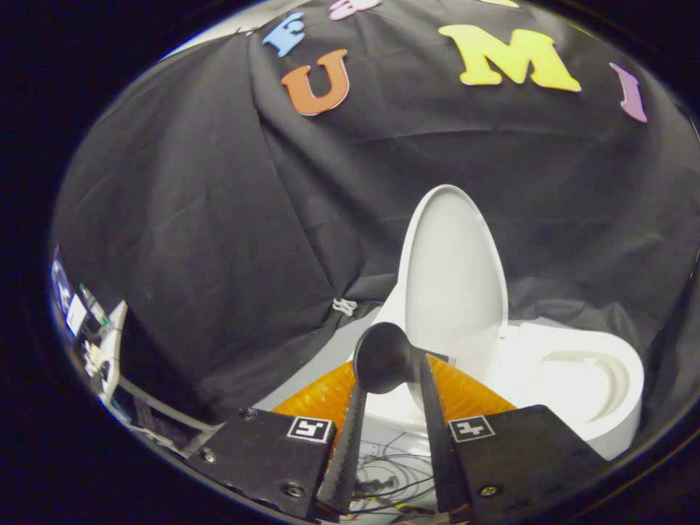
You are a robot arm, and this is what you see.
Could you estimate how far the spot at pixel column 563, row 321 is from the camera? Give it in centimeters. 73.5 centimeters
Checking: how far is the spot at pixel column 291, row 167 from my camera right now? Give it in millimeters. 1024 millimeters
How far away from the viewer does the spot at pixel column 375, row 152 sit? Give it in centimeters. 84.3 centimeters
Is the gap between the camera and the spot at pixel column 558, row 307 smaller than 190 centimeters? Yes
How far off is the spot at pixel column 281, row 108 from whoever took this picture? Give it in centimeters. 83.5 centimeters
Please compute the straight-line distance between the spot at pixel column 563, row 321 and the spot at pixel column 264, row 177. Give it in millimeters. 1629 millimeters
